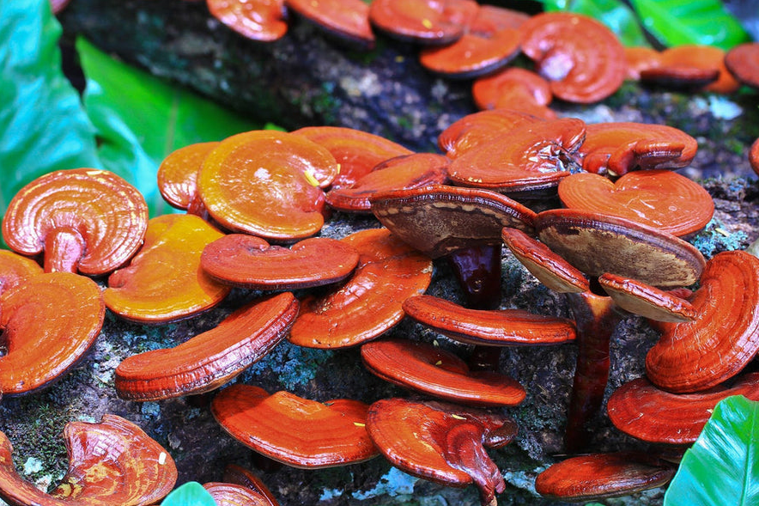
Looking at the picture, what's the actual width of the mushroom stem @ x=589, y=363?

roughly 0.7 in

